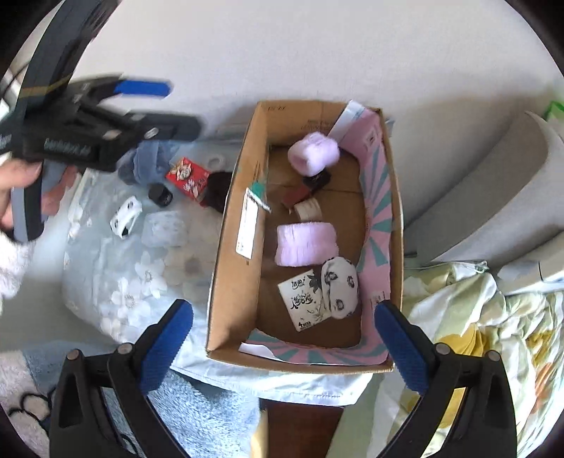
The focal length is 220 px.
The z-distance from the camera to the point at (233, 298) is 20.9 cm.
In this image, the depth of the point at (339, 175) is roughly 30.7 cm.
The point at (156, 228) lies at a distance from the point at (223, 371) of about 24.3 cm.
